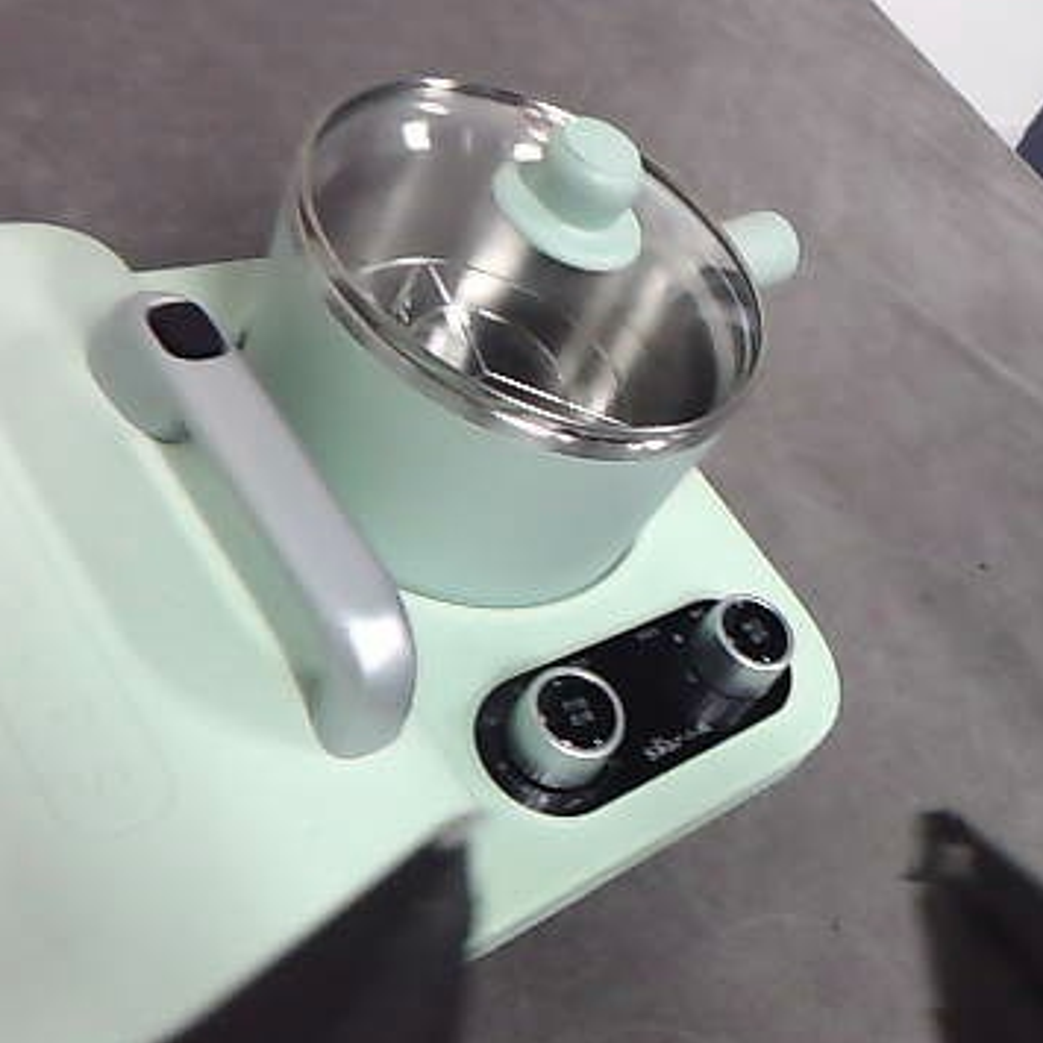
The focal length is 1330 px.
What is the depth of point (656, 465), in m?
0.411
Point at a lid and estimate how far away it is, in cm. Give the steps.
Position in the image: (497, 242)
Edges: (295, 185), (758, 347)
Span in the image = sqrt((758 - 295)^2 + (347 - 185)^2) = 491 px
Physical span ≈ 15.5 cm
Depth = focal length * physical span / span in the image = 1330 * 15.5 / 491 = 42.0 cm
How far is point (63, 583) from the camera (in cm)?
33.8
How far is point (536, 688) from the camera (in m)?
0.401
